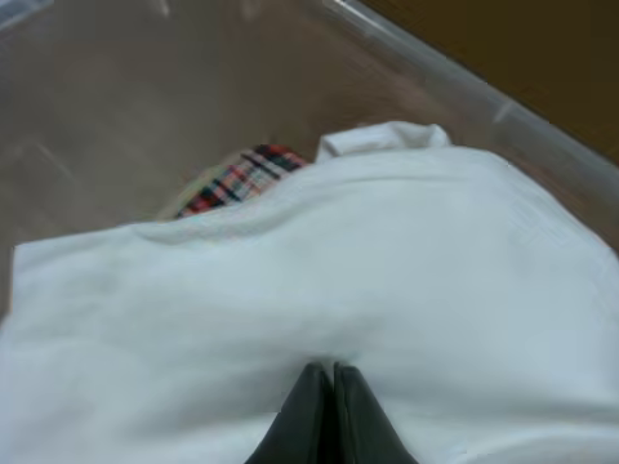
depth of pixel x=190, y=203 = 176 mm
the white cloth at x=317, y=246 depth (from camera) = 109 mm
pixel x=29, y=262 range from camera = 123 mm
measured depth of pixel x=290, y=201 = 114 mm
